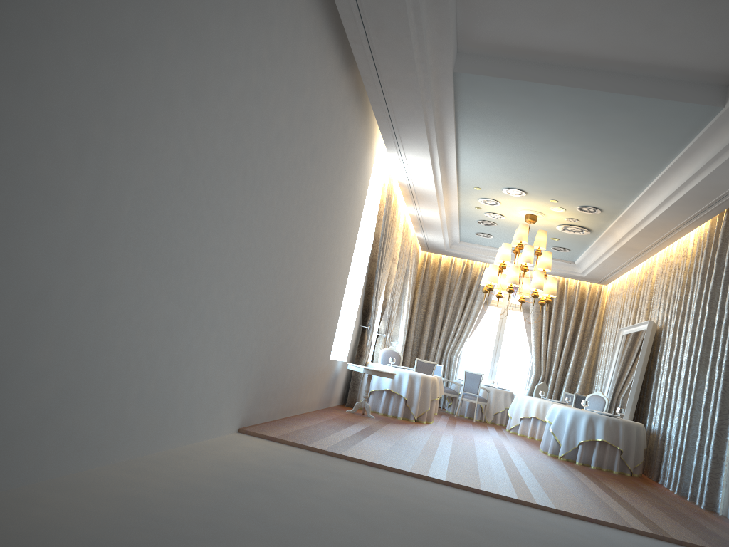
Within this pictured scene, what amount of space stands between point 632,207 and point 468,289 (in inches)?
278

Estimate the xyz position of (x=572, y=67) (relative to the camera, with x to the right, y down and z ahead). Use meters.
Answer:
(2.31, -2.29, 7.03)

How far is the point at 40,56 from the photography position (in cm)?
273

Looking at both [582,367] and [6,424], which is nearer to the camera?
[6,424]

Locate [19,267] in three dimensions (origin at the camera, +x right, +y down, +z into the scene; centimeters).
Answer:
(-155, -3, 284)

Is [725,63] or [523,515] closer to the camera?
[523,515]

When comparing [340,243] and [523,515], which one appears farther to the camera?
[340,243]

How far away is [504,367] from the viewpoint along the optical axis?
2334cm

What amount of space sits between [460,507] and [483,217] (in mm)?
9198

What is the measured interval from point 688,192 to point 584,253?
19.6 ft

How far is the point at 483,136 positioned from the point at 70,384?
6953mm

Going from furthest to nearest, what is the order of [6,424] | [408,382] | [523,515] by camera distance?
[408,382] > [523,515] > [6,424]

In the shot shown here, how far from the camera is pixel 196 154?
4248 millimetres

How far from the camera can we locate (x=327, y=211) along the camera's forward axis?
7832 mm

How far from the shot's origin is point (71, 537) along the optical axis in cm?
265

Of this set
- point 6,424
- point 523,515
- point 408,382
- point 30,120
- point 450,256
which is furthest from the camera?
point 450,256

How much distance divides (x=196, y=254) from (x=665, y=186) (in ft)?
24.0

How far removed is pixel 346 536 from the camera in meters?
3.52

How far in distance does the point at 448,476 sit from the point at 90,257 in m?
4.10

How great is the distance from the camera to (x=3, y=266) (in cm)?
275

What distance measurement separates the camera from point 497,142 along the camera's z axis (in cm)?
909

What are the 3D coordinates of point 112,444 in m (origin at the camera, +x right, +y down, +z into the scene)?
(-1.56, 1.06, 3.92)

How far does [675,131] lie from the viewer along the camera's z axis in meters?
7.49
